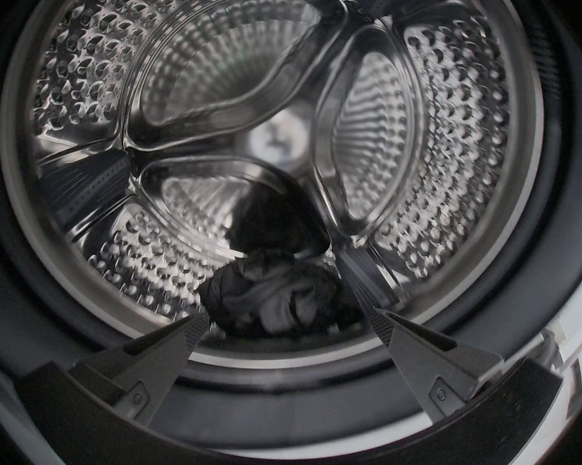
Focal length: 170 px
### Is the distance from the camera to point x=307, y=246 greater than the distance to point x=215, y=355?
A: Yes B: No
A: Yes

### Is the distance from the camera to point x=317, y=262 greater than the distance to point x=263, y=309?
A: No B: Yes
B: Yes

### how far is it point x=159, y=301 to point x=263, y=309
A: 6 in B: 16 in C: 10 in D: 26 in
A: 6 in

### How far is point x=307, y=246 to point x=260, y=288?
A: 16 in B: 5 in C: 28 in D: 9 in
B: 5 in

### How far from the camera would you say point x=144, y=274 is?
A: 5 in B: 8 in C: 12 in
B: 8 in

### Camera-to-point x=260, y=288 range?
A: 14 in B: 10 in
B: 10 in

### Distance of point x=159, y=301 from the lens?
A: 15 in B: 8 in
B: 8 in

